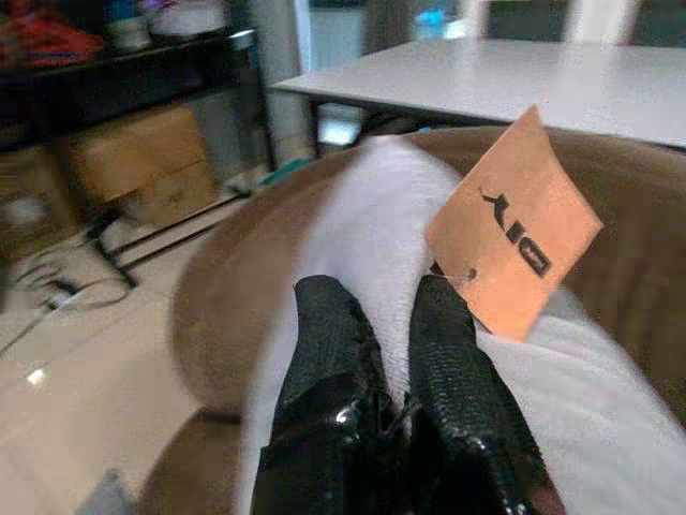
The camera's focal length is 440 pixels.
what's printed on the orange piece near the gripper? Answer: Dark lettering that looks like "DIY"
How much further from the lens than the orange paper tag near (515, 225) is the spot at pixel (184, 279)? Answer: 0.446 m
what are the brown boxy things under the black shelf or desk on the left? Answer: They look like cardboard boxes.
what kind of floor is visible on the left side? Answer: It's a shiny, light-coloured tiled floor.
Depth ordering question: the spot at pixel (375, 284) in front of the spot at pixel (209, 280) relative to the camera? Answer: yes
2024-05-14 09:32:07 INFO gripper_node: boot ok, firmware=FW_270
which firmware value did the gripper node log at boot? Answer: The gripper node logged firmware FW_270.
